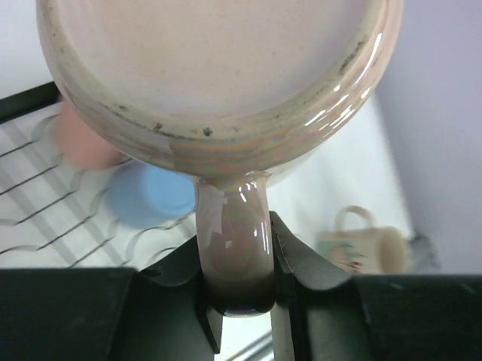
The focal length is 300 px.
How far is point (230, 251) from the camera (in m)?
0.082
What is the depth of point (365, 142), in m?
0.718
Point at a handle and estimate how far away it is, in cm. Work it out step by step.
Pixel: (233, 226)
Edge pixels: (199, 249), (271, 243)
Apparent size = √((271 - 199)² + (249 - 243)²) = 72 px
Actual size ≈ 2.1 cm
Depth = focal length · actual size / apparent size = 300 · 2.1 / 72 = 8.8 cm
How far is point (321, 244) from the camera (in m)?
0.556
